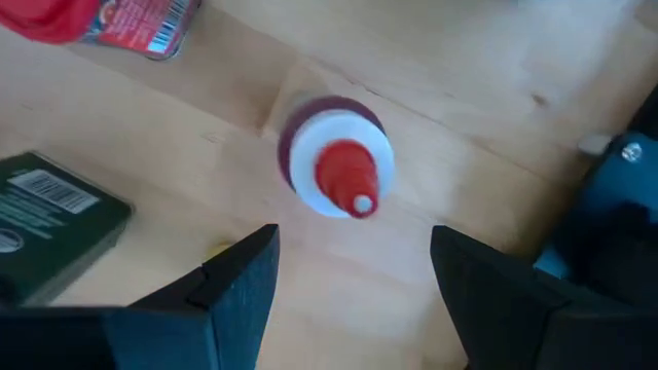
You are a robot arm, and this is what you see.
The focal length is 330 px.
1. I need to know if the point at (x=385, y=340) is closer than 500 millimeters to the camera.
yes
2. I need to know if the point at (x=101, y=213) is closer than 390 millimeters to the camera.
yes
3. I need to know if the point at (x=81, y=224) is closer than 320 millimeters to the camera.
yes
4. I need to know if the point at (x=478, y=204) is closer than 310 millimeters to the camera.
yes
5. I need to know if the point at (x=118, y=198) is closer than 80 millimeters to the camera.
no
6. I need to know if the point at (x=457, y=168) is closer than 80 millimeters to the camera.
no
